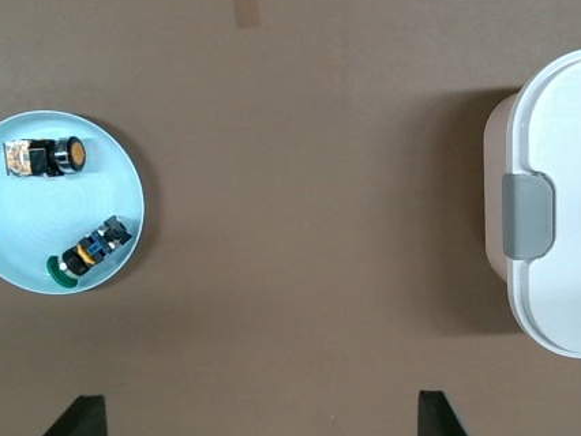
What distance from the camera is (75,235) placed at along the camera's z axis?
54.6 centimetres

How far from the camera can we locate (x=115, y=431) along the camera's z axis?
588 millimetres

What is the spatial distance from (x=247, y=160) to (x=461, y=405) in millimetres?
354

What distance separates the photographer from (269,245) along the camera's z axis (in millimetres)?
551

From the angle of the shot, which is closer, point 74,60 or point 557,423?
point 74,60

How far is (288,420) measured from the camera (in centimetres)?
58.4

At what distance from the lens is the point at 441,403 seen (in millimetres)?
140

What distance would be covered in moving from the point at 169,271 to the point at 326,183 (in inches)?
7.40

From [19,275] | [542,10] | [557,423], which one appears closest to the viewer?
[542,10]

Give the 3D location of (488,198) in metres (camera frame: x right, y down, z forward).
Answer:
(0.187, -0.019, 0.494)

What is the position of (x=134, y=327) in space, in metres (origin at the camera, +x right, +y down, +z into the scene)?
(-0.166, 0.117, 0.567)

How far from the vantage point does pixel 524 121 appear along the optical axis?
375 mm

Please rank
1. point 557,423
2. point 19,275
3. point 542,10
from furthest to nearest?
point 557,423, point 19,275, point 542,10

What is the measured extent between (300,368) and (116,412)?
0.681ft

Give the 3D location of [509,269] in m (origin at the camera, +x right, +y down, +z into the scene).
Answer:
(0.166, 0.039, 0.399)

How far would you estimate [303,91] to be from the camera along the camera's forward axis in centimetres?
52.4

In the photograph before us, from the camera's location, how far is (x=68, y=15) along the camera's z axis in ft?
1.685

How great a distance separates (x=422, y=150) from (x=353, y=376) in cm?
25.2

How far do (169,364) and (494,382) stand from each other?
353 millimetres

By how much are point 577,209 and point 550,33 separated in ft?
0.734

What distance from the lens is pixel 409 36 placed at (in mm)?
514

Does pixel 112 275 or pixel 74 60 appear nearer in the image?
pixel 74 60

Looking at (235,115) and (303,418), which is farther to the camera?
(303,418)
